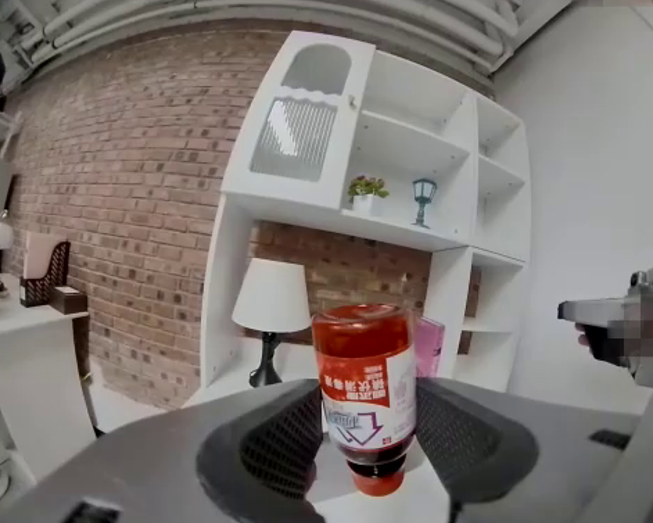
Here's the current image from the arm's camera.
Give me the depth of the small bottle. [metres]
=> 0.080 m
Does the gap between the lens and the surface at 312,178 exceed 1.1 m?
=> no
